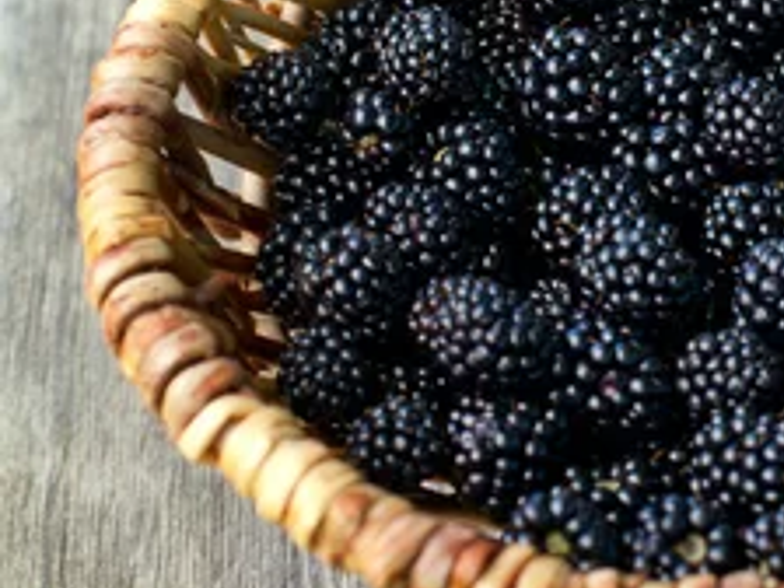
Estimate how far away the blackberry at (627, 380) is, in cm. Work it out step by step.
Endpoints: (621, 326), (621, 446)
Real size ≈ 1.9 cm
Size in the image = 446 - 326 = 120 px
Focal length ≈ 5570 px
Depth = focal length * real size / size in the image = 5570 * 1.9 / 120 = 88.2 cm
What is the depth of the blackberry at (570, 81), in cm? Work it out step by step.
Endpoints: (577, 26), (577, 149)
Real size ≈ 2.0 cm
Size in the image = 149 - 26 = 123 px
Depth = focal length * real size / size in the image = 5570 * 2.0 / 123 = 90.6 cm
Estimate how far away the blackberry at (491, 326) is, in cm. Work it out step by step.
Endpoints: (410, 332), (553, 332)
Real size ≈ 2.3 cm
Size in the image = 553 - 410 = 143 px
Depth = focal length * real size / size in the image = 5570 * 2.3 / 143 = 89.6 cm
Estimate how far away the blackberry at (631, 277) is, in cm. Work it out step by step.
Endpoints: (574, 272), (700, 272)
Real size ≈ 2.0 cm
Size in the image = 700 - 574 = 126 px
Depth = focal length * real size / size in the image = 5570 * 2.0 / 126 = 88.4 cm
